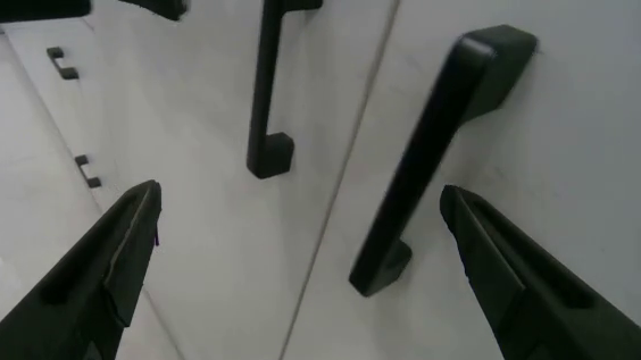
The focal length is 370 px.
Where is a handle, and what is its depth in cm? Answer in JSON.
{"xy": [490, 52], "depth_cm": 9.5}
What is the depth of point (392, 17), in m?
0.139
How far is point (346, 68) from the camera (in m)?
0.161
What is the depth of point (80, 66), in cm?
55.6
